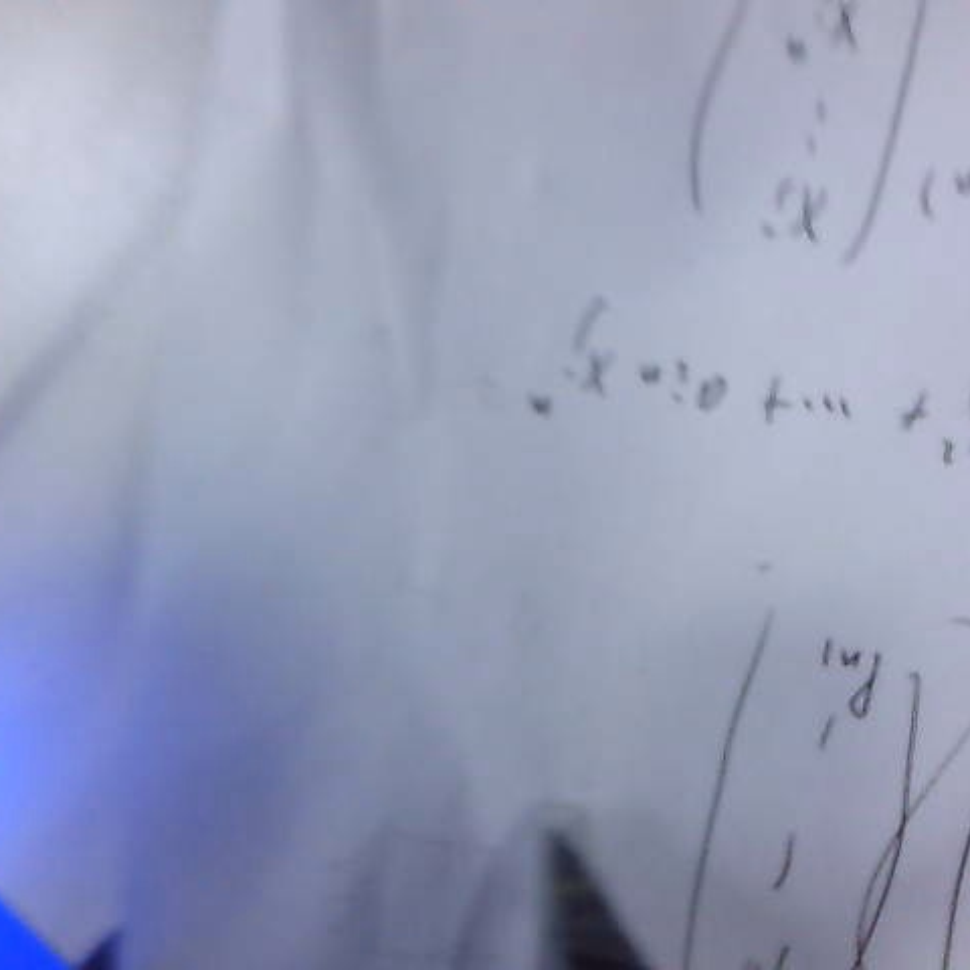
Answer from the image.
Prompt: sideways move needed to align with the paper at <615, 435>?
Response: 0.026m right

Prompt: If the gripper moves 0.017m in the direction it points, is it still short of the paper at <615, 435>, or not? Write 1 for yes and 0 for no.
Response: 1

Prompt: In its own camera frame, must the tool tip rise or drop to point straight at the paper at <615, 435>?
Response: up

